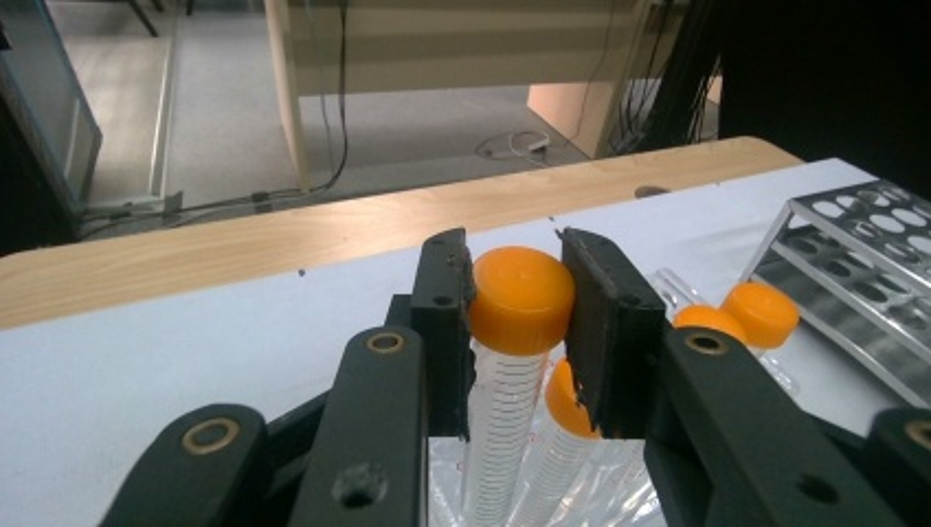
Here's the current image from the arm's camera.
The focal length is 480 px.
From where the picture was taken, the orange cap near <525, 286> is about 0.098 m away.
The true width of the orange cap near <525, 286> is 0.019 m.
